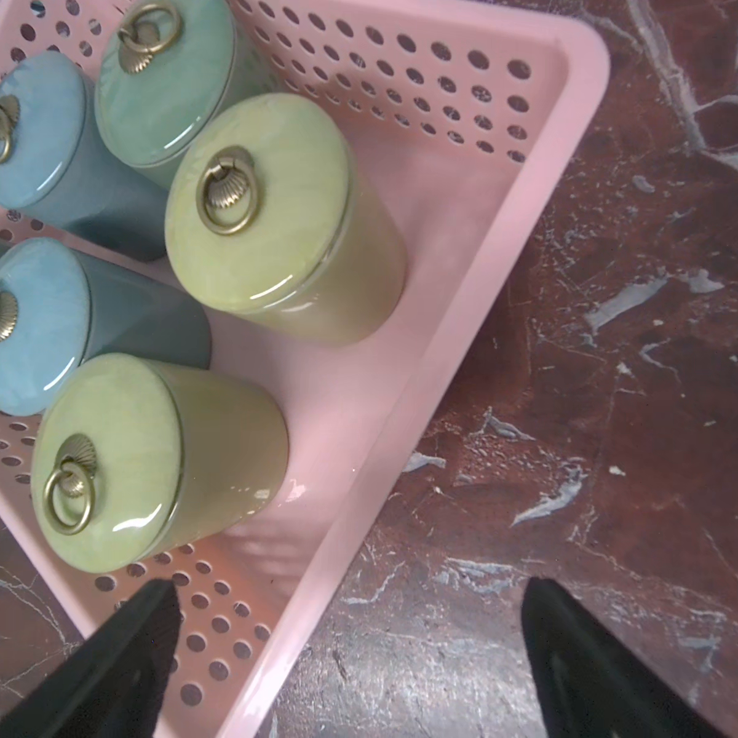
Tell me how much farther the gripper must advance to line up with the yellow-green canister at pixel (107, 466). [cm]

5.9

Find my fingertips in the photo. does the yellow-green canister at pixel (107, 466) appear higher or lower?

higher

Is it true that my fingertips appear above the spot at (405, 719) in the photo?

yes

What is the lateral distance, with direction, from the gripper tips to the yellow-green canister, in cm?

left 9.1

